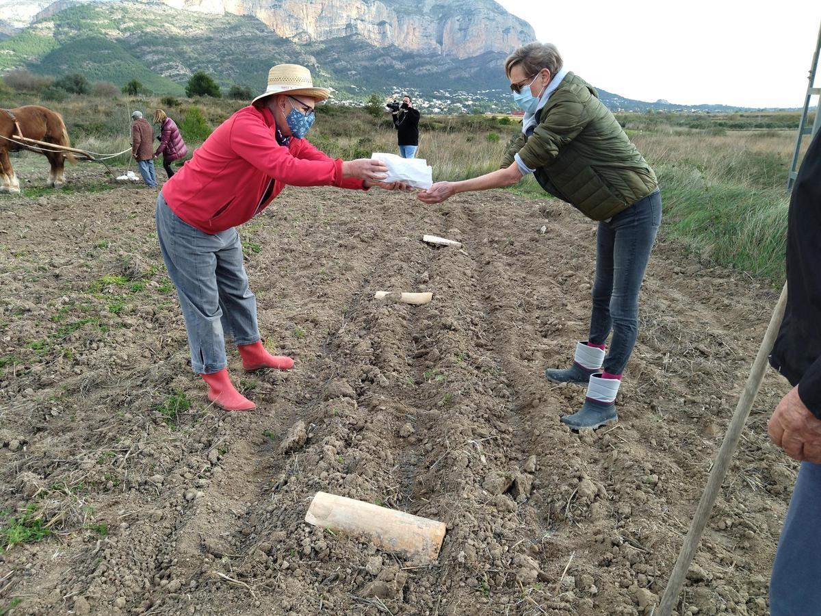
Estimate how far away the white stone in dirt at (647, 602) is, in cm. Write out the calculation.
Edge pixels: (645, 588), (645, 615)
Actual size ~ 11.4 cm
Size in the image = 615 - 588 = 27 px
Focal length ~ 510 px
Distance from the camera = focal length * actual size / size in the image = 510 * 11.4 / 27 = 215.3 cm
